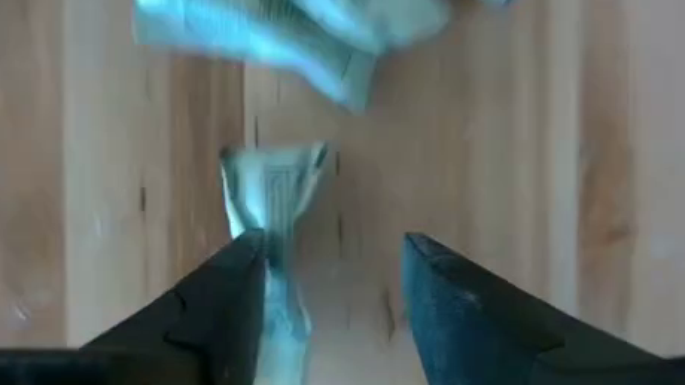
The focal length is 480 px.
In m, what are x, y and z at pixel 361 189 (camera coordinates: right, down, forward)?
(0.004, -0.001, 0.124)

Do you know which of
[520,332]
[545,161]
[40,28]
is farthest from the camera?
[545,161]

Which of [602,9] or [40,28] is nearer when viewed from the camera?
[40,28]

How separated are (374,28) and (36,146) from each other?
0.278 feet

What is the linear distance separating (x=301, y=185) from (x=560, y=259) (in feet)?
0.24

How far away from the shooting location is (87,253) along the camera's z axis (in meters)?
0.11

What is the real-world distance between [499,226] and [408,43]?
0.05m

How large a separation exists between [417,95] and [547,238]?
0.168 ft

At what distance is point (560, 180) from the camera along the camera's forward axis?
13.3 centimetres

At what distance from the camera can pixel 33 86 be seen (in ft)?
0.36

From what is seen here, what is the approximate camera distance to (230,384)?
0.258 ft

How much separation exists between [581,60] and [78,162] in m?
0.13

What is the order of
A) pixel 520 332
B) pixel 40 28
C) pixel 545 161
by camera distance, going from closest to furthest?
1. pixel 520 332
2. pixel 40 28
3. pixel 545 161

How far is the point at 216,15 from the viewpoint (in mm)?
109

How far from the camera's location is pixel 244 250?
0.09 m

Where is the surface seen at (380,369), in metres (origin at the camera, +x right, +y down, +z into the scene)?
(0.009, 0.046, 0.127)

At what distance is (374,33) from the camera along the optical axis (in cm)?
10.1

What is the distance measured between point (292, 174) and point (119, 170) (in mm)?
43

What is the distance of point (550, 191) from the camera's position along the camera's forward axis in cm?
13.3

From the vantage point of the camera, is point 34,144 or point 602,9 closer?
point 34,144

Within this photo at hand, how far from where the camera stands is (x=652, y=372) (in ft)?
0.15

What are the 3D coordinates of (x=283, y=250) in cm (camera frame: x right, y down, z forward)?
(-1.4, 1.3, 11.1)

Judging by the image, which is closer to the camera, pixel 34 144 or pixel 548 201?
pixel 34 144
